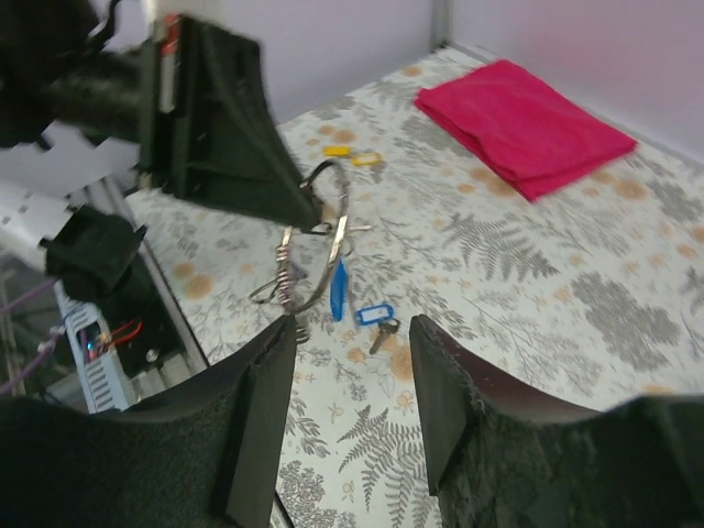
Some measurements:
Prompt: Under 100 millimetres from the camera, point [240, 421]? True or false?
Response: True

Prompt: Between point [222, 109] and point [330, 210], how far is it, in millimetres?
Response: 388 millimetres

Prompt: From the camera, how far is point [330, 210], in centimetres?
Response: 62.7 centimetres

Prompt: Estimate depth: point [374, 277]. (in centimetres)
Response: 54.7 centimetres

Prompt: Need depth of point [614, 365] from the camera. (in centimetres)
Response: 44.6 centimetres

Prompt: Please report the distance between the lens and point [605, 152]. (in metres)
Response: 0.626 metres

